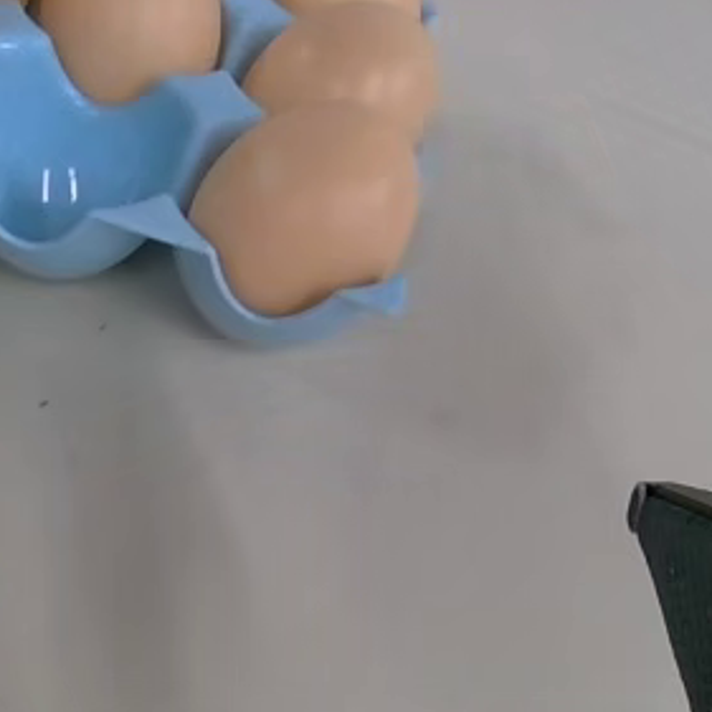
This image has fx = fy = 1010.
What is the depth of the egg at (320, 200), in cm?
17.9
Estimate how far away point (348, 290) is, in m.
0.17
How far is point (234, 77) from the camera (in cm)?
20.7
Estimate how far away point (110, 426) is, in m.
0.18
